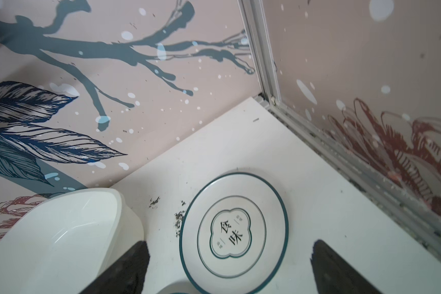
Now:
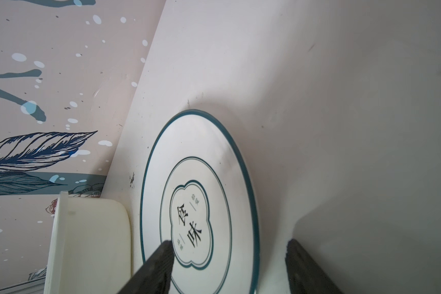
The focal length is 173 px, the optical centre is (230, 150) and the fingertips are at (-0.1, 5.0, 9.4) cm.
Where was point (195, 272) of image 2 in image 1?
[232, 259]
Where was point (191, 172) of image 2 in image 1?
[237, 203]
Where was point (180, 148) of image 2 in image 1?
[231, 189]
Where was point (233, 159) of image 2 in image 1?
[277, 202]
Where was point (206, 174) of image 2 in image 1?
[250, 206]
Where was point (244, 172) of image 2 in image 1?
[284, 210]
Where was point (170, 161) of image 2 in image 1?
[219, 195]
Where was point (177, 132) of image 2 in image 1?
[232, 181]
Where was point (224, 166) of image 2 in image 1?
[266, 204]
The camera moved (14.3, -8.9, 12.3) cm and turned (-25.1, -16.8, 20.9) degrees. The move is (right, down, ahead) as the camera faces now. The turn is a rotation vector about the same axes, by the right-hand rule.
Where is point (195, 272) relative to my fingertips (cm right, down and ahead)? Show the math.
In image 1: (232, 259)
Lens distortion: small
With the camera's turn undone = (232, 259) rotated by (25.1, 16.8, -20.9) degrees = (303, 161)
Disparity in y = 161 - 272 = -111 px
Pixels from centre = 161 - 150 = 11 px
Depth = (focal length * move down - pixels from centre * move ahead) / disparity = (173 * (-8.9) - 11 * 12.3) / (-111) = (-1539.7 - 135.3) / (-111) = -1675 / (-111) = 15.1 cm
Right of the camera ≈ -3.1 cm
Down from the camera ≈ 10.1 cm
Offset = (right, down, depth) - fingertips = (-3.1, 10.1, 15.1) - (-0.1, 5.0, 9.4) = (-3.0, 5.1, 5.7) cm
Between the fingers? no
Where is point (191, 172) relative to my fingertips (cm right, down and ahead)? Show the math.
In image 1: (237, 203)
Lens distortion: small
With the camera's turn undone = (237, 203) rotated by (25.1, 16.8, -20.9) degrees = (294, 112)
Disparity in x = 294 - 191 = 103 px
Pixels from centre = 294 - 230 = 64 px
Depth = (focal length * move right - pixels from centre * move ahead) / disparity = (173 * 14.3 - 64 * 12.3) / 103 = (2473.9 - 787.2) / 103 = 1686.7 / 103 = 16.4 cm
Right of the camera ≈ -3.7 cm
Down from the camera ≈ 1.9 cm
Offset = (right, down, depth) - fingertips = (-3.7, 1.9, 16.4) - (-0.1, 5.0, 9.4) = (-3.6, -3.1, 7.0) cm
Between the fingers? no
